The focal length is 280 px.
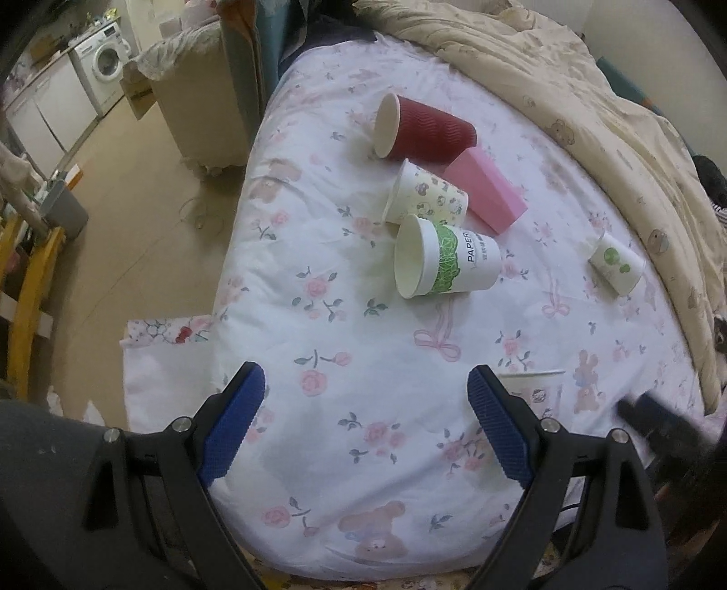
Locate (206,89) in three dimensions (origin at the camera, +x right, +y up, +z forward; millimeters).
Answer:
(-395, 502, 473)

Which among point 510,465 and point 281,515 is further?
point 281,515

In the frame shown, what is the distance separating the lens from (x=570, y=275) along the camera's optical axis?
0.29 m

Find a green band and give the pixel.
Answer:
(447,256)

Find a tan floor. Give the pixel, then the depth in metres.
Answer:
(136, 218), 0.798 metres

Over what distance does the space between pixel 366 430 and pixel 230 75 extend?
553 mm

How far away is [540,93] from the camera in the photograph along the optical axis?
38.2 centimetres

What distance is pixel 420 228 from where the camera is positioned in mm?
205

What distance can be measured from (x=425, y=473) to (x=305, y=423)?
10.5 cm

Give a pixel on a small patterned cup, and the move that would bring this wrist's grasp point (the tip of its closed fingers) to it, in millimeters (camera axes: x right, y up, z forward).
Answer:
[424,195], offset (53, 121, 107)

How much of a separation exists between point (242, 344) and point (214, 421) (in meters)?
0.14

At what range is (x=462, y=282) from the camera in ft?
0.72

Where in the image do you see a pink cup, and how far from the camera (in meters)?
(485, 191), 0.269 meters

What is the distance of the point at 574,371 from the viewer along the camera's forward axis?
24.2 cm

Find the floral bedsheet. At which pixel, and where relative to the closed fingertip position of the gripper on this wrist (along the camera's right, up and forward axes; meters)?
[363,345], offset (-0.001, -0.010, 0.096)

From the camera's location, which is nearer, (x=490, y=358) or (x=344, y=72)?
(x=490, y=358)

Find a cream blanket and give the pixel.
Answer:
(567,90)

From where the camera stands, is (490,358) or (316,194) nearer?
(490,358)

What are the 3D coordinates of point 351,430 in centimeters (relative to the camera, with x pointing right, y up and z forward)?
(-1.1, -10.5, 19.3)

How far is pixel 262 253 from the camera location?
9.41 inches

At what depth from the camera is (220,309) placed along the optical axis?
0.23 m

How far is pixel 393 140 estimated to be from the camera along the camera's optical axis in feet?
0.92

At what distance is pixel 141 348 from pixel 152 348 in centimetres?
3.5
